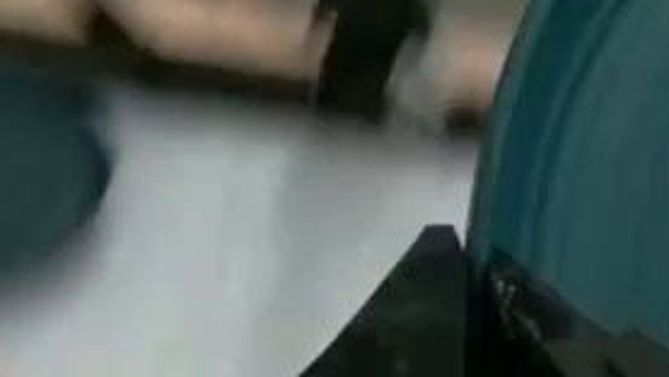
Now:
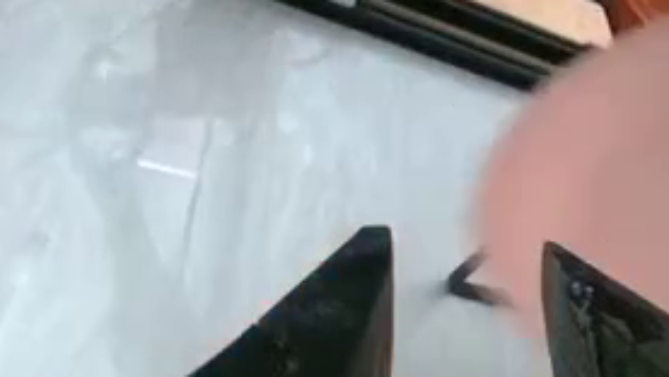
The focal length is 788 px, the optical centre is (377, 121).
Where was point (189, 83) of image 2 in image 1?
[311, 225]
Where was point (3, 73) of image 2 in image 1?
[150, 247]
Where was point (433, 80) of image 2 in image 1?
hidden
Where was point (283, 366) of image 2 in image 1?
on the gripper
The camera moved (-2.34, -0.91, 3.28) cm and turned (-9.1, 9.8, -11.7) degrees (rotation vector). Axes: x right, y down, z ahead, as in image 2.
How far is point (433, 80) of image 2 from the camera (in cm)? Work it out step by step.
Same point in image 1: hidden, so can't triangulate
Depth by eye ≈ 59.8 cm
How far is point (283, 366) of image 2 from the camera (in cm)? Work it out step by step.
Same point in image 1: it moves with the camera, so can't triangulate
Depth by eye ≈ 6.7 cm
